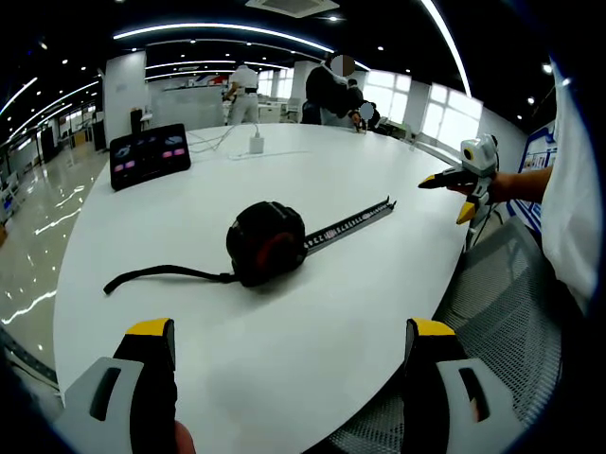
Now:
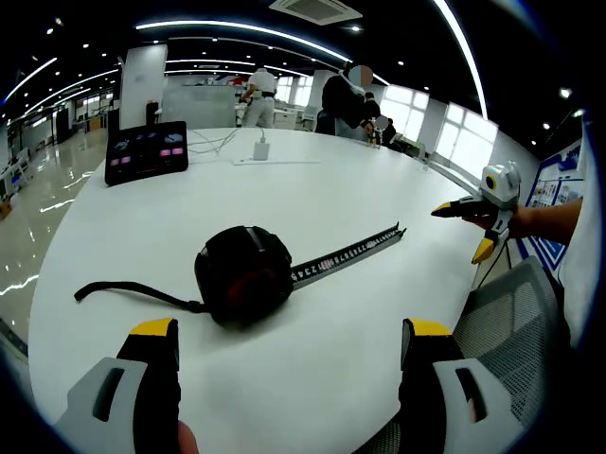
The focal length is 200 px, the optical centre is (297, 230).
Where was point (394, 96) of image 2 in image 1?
[376, 80]
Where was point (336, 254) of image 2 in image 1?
[338, 225]
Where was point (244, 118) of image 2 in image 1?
[230, 116]
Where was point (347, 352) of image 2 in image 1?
[358, 302]
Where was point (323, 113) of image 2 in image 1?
[308, 104]
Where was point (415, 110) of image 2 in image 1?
[398, 93]
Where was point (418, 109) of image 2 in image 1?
[401, 92]
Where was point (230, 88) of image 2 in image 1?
[213, 88]
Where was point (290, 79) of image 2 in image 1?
[270, 73]
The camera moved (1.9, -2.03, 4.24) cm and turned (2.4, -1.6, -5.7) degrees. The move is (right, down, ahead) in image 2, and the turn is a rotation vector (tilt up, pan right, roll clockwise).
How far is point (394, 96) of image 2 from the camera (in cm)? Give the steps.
In image 1: (376, 80)
Lens distortion: too large to triangulate
Estimated depth ≈ 435.0 cm
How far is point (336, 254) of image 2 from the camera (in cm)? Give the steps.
In image 1: (338, 225)
Lens distortion: small
Corrected for the turn = (338, 225) rotated by (-2.4, 1.6, 5.7) degrees = (344, 238)
Disparity in y = 238 − 254 = -16 px
Pixels from centre = 238 − 230 = 8 px
Depth = (focal length × move down − pixels from centre × move ahead) / disparity = (200 × (-2.03) − 8 × 4.24) / (-16) = (-406 − 33.92) / (-16) = -439.92 / (-16) = 27.5 cm
